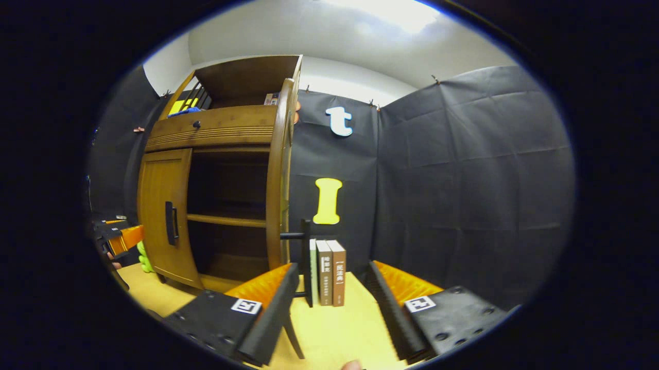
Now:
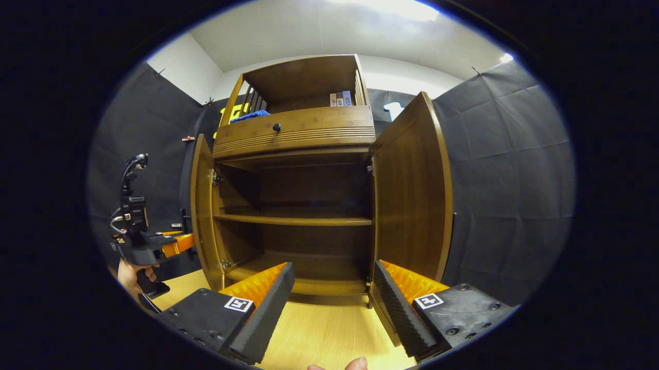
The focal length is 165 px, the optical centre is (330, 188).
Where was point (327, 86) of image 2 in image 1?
[269, 86]
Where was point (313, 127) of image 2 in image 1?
[228, 125]
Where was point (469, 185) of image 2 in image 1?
[406, 193]
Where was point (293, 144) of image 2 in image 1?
[206, 141]
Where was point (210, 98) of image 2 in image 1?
[167, 90]
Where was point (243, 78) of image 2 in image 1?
[194, 74]
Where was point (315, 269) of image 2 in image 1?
[233, 272]
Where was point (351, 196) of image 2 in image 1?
hidden
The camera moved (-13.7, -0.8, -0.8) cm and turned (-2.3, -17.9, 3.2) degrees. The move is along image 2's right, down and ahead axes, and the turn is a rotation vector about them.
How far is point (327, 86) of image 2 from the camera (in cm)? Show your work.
Match in image 1: (269, 86)
Lens distortion: too large to triangulate
Depth by eye ≈ 79.1 cm
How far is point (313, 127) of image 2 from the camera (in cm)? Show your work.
Match in image 1: (228, 125)
Lens distortion: too large to triangulate
Depth by eye ≈ 46.9 cm
